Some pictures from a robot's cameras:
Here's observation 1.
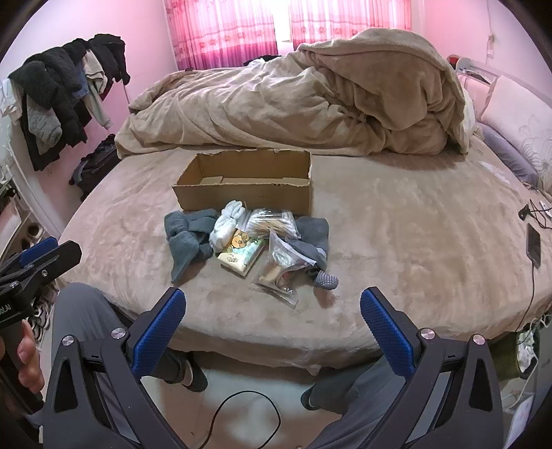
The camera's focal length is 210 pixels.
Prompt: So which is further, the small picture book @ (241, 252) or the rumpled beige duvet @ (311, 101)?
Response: rumpled beige duvet

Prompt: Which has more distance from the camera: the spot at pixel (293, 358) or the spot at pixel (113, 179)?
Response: spot at pixel (113, 179)

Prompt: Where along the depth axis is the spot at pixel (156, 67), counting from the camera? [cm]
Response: 180.5

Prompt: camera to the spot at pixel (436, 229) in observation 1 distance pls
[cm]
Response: 33.1

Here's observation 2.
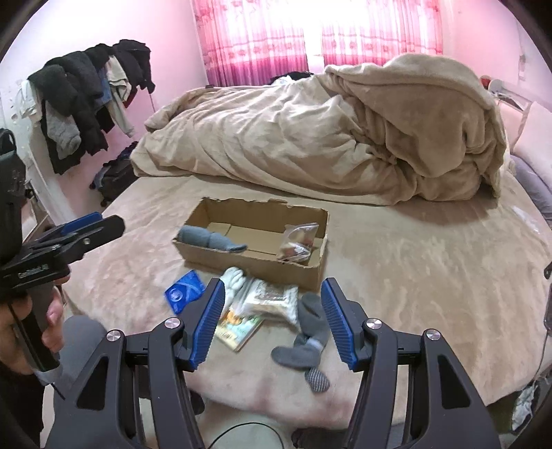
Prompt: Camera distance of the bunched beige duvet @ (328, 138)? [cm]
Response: 41.5

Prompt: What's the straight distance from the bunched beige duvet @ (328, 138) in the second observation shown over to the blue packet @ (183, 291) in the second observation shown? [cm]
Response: 40.9

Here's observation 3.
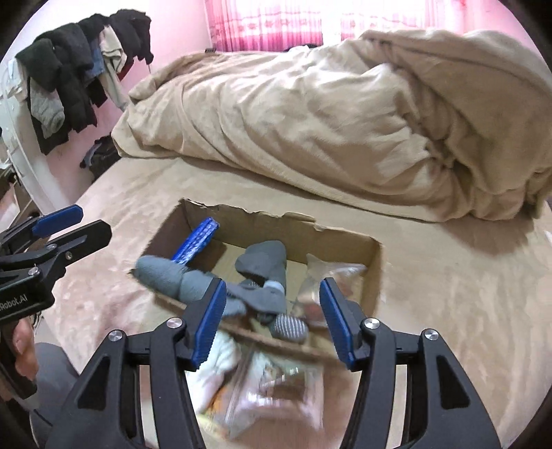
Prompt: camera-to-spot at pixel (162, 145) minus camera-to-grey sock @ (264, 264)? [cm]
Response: 24.7

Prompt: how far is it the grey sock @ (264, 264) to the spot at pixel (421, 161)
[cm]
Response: 28.3

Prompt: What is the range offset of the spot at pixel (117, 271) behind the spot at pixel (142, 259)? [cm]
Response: 9.3

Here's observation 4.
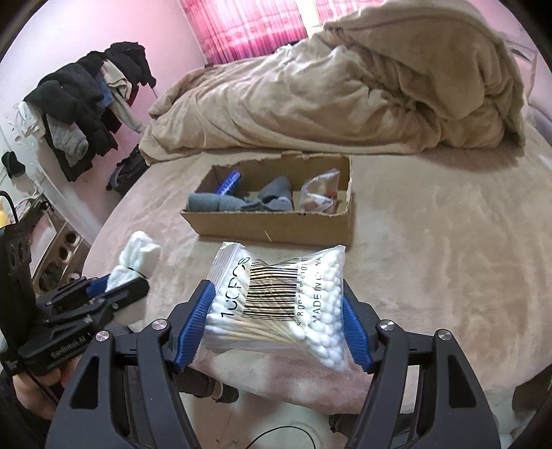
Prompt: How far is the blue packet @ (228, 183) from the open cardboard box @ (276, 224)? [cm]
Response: 13.3

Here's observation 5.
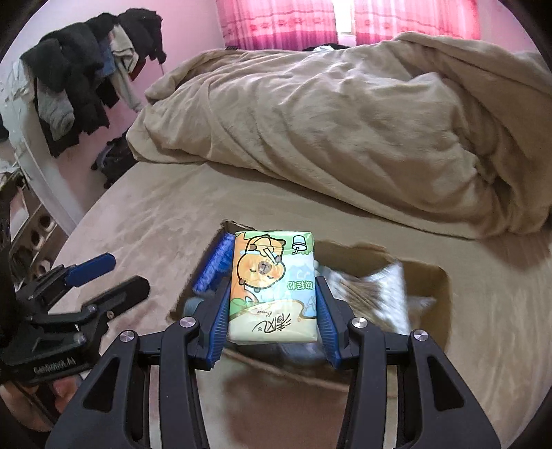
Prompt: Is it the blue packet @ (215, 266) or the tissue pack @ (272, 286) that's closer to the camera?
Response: tissue pack

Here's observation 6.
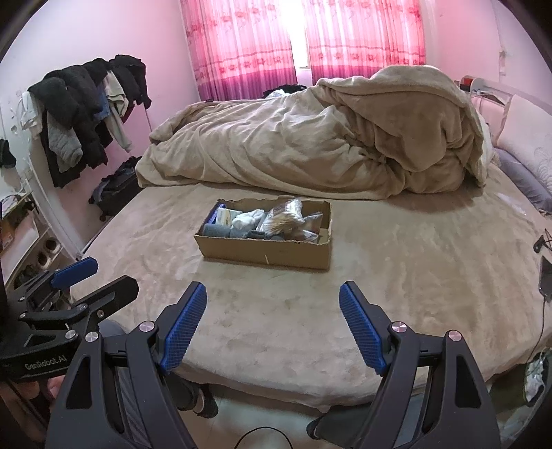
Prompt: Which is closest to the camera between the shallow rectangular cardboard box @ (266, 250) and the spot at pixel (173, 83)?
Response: shallow rectangular cardboard box @ (266, 250)

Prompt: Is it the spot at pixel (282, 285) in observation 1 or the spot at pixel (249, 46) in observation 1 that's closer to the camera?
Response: spot at pixel (282, 285) in observation 1

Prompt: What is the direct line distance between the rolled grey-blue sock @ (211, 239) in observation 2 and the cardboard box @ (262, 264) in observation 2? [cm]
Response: 9.4

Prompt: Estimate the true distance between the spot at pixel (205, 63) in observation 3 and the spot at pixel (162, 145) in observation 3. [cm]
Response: 35.2

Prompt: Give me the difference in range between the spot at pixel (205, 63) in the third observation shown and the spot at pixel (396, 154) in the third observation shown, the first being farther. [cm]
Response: 28.0

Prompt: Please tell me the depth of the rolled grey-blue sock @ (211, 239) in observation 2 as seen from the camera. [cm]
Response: 32.9

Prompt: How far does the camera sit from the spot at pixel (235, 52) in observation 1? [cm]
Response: 202.7

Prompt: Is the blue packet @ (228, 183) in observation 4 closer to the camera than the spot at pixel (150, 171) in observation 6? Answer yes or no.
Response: Yes

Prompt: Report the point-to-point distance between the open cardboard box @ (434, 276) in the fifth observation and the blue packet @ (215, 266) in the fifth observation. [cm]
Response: 22.5

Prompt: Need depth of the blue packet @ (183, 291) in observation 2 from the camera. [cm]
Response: 32.6

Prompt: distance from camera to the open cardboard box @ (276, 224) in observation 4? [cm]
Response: 27.1

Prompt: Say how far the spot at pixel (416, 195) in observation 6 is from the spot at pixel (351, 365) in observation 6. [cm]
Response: 50.8

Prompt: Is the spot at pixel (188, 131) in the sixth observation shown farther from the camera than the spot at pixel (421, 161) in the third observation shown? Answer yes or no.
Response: Yes

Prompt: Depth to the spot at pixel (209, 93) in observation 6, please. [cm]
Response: 252.1

